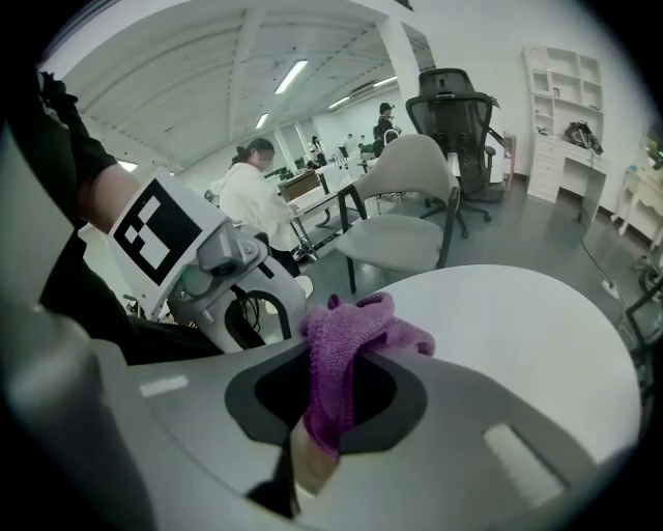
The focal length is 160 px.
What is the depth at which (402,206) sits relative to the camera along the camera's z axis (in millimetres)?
1713

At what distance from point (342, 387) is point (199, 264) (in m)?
0.118

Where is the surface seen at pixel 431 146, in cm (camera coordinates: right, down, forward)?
(41.9, -47.5, 51.2)

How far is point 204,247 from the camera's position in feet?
0.279

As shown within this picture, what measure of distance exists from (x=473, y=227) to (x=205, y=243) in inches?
64.21

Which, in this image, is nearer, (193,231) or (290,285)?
(193,231)

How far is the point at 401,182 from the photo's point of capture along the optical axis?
0.675m

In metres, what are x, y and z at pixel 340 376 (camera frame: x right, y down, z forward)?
(0.005, 0.066, 0.076)

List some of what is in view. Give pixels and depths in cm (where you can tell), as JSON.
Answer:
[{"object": "round white table", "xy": [539, 343]}, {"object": "chair", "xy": [409, 198], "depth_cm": 180.5}]

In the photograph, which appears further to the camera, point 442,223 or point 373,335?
point 442,223

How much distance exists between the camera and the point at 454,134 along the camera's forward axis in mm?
675

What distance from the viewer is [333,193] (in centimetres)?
127.4

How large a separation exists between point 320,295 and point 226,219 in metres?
1.080

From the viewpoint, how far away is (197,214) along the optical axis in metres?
0.079

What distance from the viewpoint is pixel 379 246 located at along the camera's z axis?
2.041 feet

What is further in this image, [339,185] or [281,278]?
[339,185]

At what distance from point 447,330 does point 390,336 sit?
0.384 ft

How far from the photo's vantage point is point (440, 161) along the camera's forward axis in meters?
0.497
